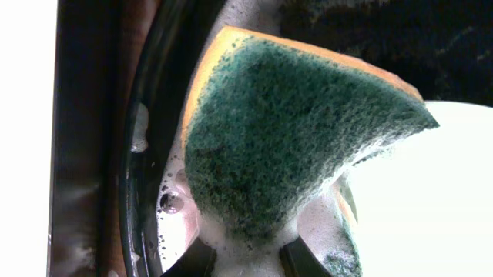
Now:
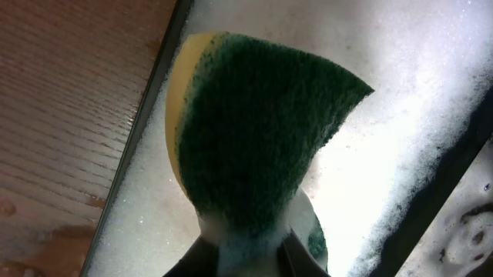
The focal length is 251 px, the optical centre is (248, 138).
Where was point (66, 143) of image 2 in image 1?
out of view
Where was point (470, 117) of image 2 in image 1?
out of view
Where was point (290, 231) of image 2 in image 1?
on the gripper
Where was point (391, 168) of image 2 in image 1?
[5, 127]
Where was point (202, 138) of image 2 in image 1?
moved
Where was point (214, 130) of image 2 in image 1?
moved
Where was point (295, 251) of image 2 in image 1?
on the gripper
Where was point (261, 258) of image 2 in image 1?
moved
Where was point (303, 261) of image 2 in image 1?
on the gripper
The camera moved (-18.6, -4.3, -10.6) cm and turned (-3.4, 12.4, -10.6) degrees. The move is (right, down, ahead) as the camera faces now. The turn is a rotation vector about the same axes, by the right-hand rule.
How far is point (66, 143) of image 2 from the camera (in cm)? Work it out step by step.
In image 1: out of view, so can't triangulate
Depth by eye ≈ 14.6 cm
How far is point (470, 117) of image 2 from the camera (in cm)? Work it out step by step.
In image 1: out of view, so can't triangulate
Depth by eye ≈ 15.7 cm
